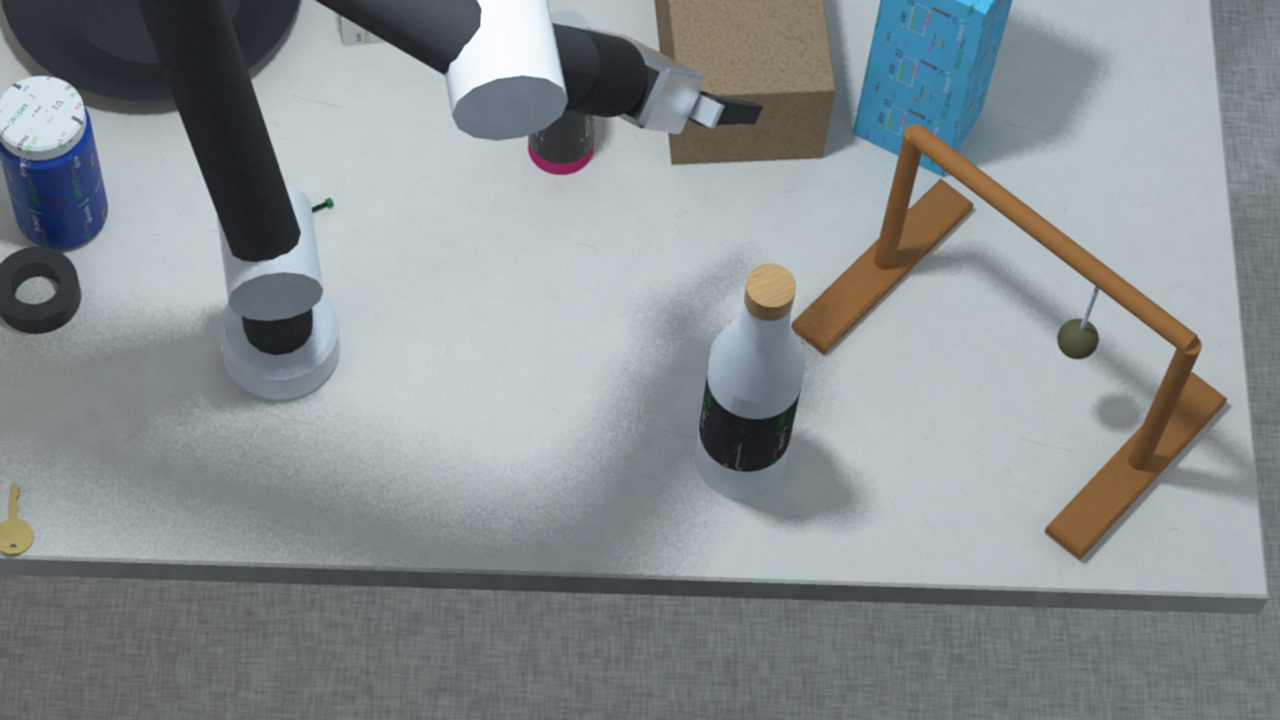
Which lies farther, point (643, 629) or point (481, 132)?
point (643, 629)

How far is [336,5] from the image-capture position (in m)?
1.498

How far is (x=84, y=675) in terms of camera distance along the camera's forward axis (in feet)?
8.840

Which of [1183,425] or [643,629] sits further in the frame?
[643,629]

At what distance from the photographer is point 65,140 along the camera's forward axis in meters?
1.897

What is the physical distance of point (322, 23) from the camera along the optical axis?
2.103 m

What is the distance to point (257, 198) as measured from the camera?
176.4 centimetres

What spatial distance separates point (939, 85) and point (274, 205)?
47.6 cm

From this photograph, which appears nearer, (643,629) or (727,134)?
(727,134)

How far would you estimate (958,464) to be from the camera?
1.961 meters

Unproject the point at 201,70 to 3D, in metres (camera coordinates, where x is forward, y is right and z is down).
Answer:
(1.634, -0.244, -0.161)

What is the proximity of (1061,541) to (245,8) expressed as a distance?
2.266ft

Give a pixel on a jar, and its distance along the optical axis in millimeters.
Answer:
[51,163], 1908 millimeters

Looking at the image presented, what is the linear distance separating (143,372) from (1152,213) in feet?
2.318

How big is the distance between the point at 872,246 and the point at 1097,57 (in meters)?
0.242

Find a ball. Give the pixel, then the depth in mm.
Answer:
(1077, 339), 1891 mm

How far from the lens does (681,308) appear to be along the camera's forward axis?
200.7 cm

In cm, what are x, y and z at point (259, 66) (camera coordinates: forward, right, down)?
(208.3, -26.9, -20.8)

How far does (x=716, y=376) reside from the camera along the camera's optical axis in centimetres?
182.5
